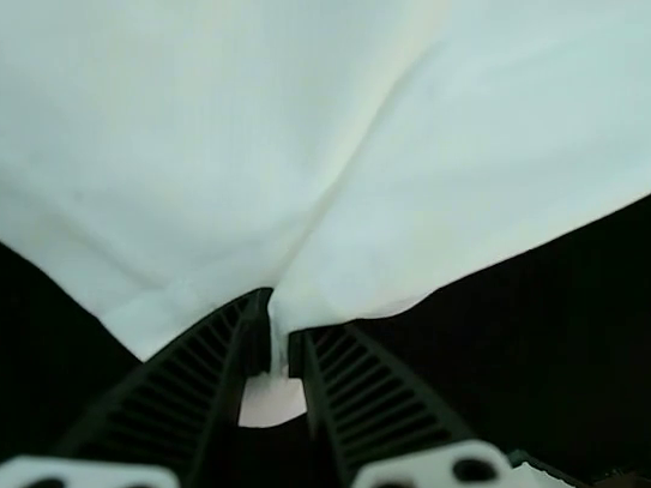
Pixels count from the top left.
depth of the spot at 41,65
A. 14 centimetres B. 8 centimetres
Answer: A. 14 centimetres
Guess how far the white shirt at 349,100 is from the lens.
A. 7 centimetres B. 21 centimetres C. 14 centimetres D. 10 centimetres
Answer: C. 14 centimetres
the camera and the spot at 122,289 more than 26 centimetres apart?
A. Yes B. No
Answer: B. No
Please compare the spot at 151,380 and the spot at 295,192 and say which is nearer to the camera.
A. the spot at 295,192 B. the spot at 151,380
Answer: B. the spot at 151,380
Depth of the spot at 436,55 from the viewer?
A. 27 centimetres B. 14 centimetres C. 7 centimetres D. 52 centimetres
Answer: B. 14 centimetres
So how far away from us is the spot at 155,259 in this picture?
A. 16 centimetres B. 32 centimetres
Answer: A. 16 centimetres
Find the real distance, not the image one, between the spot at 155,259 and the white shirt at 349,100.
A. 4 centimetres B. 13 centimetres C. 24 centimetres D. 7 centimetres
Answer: D. 7 centimetres
